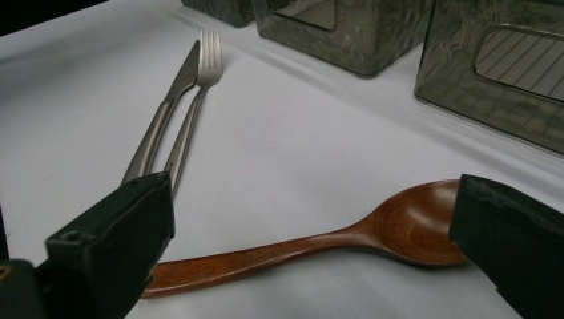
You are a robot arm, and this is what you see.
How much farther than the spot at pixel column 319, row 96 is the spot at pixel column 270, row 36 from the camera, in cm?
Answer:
6.7
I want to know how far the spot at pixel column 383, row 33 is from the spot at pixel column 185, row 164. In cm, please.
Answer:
17.3
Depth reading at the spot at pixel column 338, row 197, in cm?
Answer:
16.3
